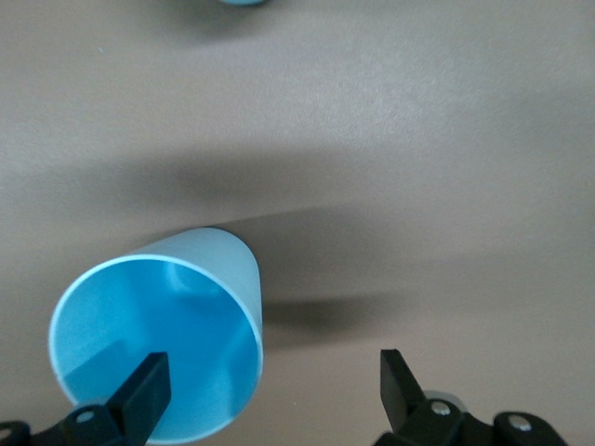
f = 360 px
how far away is the spot at pixel (461, 300) from the spot at pixel (402, 76)
(Unit: metres) Roughly is fine. ~0.13 m
how far between the spot at pixel (260, 394) and the spot at pixel (374, 314)
(Unit: metres) Roughly is fine. ~0.09 m
Compute the depth of the spot at pixel (260, 394) in camera coordinates. (Unit: metres) Roughly is fine. ~0.22 m
Can you tell how far the spot at pixel (374, 314) is from the camera (metres)? Roughly is fine. ~0.21 m
What is the depth value of the spot at pixel (179, 328) (metres)? Roughly is fine. ~0.19 m
Tell me the distance between the spot at pixel (335, 30) and the spot at pixel (228, 205). (Unit: metres) Roughly is fine. ~0.10 m
